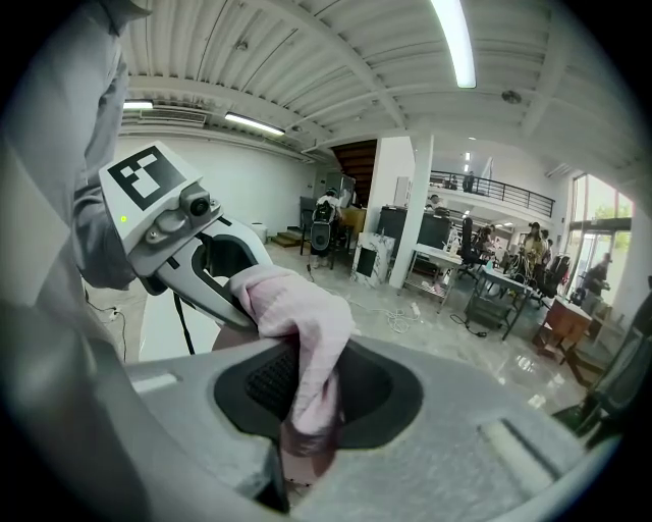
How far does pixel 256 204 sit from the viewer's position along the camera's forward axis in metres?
3.89

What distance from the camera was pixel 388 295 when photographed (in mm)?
2175

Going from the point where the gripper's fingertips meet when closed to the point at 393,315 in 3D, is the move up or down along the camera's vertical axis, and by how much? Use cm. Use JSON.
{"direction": "down", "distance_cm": 65.5}

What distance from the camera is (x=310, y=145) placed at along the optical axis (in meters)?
3.43

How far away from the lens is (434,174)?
5.34m

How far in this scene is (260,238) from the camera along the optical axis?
12.396 feet

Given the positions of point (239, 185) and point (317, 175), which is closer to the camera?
point (239, 185)

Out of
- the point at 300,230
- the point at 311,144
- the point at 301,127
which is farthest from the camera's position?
the point at 300,230

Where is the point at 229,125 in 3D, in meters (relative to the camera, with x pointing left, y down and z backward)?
(2.186, -3.108, -2.627)

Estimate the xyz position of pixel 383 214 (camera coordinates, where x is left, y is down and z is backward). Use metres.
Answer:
(-1.162, -0.815, -2.750)

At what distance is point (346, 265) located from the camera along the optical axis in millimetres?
3155

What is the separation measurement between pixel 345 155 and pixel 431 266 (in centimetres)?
322.7

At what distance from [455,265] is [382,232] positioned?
1.22 meters

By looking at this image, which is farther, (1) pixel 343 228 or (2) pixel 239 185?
(2) pixel 239 185

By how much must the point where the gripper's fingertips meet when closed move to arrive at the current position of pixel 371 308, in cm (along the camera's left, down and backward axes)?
(-61.8, 58.4, -171.3)

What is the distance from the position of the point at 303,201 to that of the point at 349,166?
5.859 feet

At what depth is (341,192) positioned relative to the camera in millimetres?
3352

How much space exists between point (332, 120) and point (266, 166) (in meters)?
2.16

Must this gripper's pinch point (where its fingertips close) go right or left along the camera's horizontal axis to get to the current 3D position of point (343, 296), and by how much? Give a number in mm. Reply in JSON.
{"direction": "right", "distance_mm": 297}

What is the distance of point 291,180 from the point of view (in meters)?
4.39

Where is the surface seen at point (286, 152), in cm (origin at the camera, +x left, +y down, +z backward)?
(95.6, -282.4, -361.1)

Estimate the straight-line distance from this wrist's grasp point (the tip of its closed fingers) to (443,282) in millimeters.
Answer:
2836

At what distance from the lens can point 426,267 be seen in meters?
2.33

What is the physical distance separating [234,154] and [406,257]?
438.4 centimetres

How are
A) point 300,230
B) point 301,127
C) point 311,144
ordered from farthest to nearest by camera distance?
point 300,230
point 311,144
point 301,127

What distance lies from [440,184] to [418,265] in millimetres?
5588

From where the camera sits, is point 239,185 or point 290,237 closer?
point 239,185
